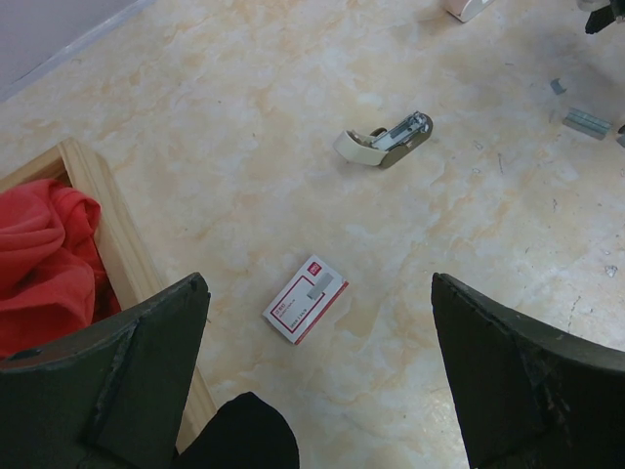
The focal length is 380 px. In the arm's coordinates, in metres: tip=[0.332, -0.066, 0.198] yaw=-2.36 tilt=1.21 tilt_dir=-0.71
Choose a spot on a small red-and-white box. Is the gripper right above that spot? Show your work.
Small red-and-white box: at (311, 292)
Spot straight below the gripper: (369, 328)
Error right in the picture ≈ -0.045 m
Error up in the picture ≈ 0.030 m
Picture right, in the arm's axes = (cos(yaw), sin(yaw)) = (cos(-2.36), sin(-2.36)) = (-0.710, -0.704)
Picture up, in the arm's axes = (-sin(yaw), cos(yaw)) = (0.704, -0.710)
Move = error right × picture right + error up × picture up = -0.045 × (-0.710, -0.704) + 0.030 × (0.704, -0.710) = (0.053, 0.010) m
Target = tip + move = (0.332, -0.066) + (0.053, 0.010) = (0.385, -0.056) m
Length of the move = √(0.053² + 0.010²) = 0.054 m
Lined up (within 0.02 m)? 0.054 ≥ 0.02, so no
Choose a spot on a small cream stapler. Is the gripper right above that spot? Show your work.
Small cream stapler: at (381, 149)
Spot straight below the gripper: (369, 328)
Error right in the picture ≈ 0.020 m
Error up in the picture ≈ 0.151 m
Picture right, in the arm's axes = (cos(yaw), sin(yaw)) = (cos(-2.36), sin(-2.36)) = (-0.710, -0.704)
Picture up, in the arm's axes = (-sin(yaw), cos(yaw)) = (0.704, -0.710)
Move = error right × picture right + error up × picture up = 0.020 × (-0.710, -0.704) + 0.151 × (0.704, -0.710) = (0.092, -0.121) m
Target = tip + move = (0.332, -0.066) + (0.092, -0.121) = (0.424, -0.187) m
Length of the move = √(0.092² + (-0.121)²) = 0.152 m
Lined up (within 0.02 m)? 0.152 ≥ 0.02, so no
